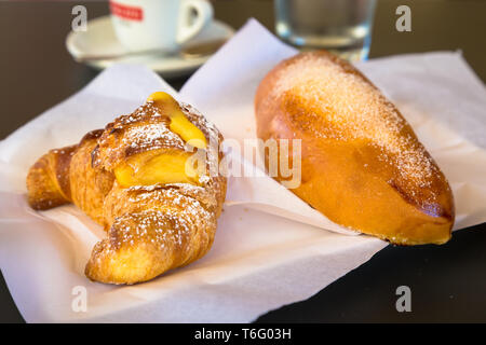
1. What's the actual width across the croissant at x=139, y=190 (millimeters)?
81 millimeters
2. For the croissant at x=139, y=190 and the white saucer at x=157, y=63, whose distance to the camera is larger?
The white saucer
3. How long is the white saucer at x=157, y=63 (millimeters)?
133 millimeters
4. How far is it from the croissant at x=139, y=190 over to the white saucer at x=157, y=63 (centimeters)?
25.3 centimeters
